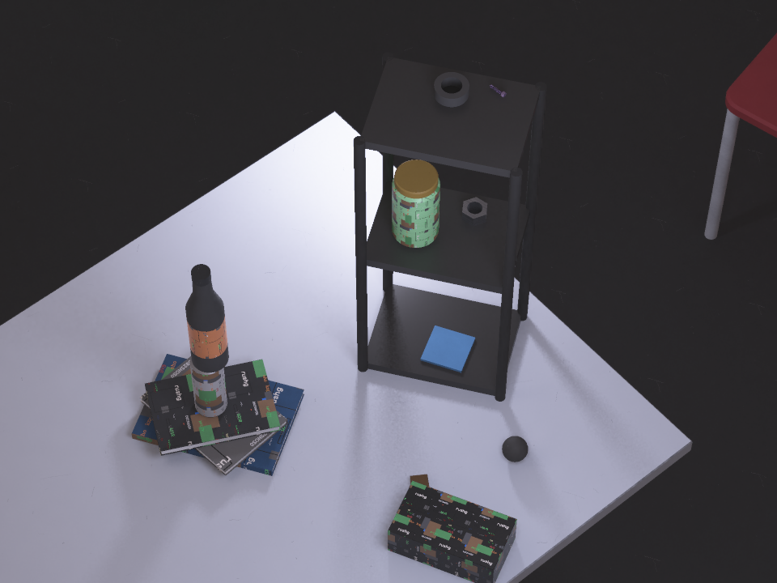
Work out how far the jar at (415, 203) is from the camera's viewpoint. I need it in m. 3.57
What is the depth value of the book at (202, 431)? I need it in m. 3.78
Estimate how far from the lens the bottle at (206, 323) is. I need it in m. 3.58
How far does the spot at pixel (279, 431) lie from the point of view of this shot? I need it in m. 3.81
